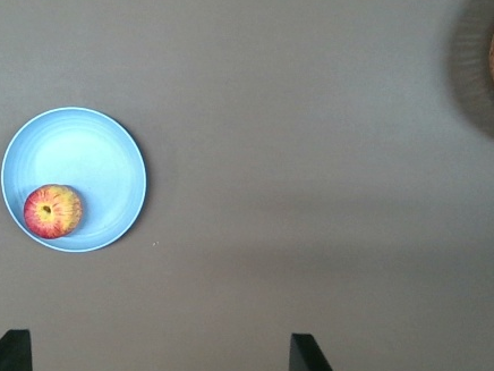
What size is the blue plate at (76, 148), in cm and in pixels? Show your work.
Actual span: about 19.9 cm
Edges: (1, 179), (145, 179)
Span in pixels = 145 - 1 = 144 px
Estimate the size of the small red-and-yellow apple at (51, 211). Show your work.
Actual span: about 7.4 cm
Edges: (24, 211), (82, 211)
Span in pixels = 82 - 24 = 58 px
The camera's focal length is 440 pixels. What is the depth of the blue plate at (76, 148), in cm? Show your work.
Distance from the camera = focal length * actual span / span in pixels = 440 * 19.9 / 144 = 60.8 cm
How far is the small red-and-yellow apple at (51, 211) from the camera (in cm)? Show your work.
Distance from the camera = focal length * actual span / span in pixels = 440 * 7.4 / 58 = 56.1 cm
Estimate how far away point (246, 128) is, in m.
0.618
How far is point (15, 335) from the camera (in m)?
0.142
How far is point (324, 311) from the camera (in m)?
0.649
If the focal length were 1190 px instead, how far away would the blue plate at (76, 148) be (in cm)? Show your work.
Distance from the camera = focal length * actual span / span in pixels = 1190 * 19.9 / 144 = 164.5 cm
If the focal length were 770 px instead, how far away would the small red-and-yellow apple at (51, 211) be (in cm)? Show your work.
Distance from the camera = focal length * actual span / span in pixels = 770 * 7.4 / 58 = 98.2 cm
